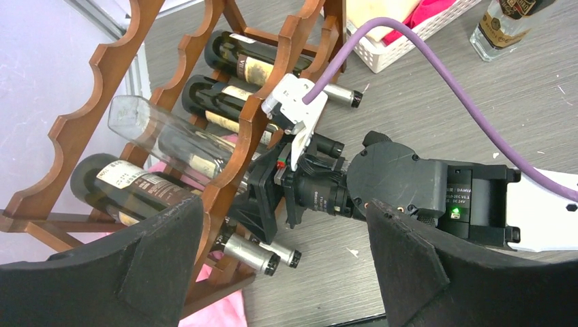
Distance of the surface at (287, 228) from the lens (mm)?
517 mm
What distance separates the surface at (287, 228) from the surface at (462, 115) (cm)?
35.8 cm
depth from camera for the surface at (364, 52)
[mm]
519 mm
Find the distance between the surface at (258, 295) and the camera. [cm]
50.2 cm
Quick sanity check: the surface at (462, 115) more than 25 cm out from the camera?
Yes
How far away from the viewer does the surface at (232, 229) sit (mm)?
383 mm
